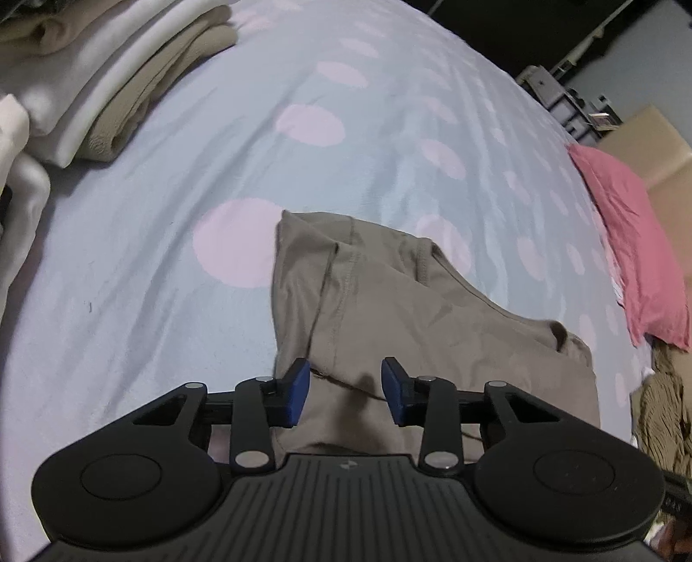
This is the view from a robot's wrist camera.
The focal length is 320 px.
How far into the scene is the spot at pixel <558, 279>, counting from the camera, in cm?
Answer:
41.4 cm
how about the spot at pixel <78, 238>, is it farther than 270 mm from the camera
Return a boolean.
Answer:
False
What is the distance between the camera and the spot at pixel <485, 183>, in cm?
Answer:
41.1 cm
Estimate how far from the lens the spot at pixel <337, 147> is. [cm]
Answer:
29.0 cm
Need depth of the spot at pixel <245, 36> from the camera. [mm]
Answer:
318 mm
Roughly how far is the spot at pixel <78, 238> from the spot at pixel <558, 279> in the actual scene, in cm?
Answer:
55.5 cm
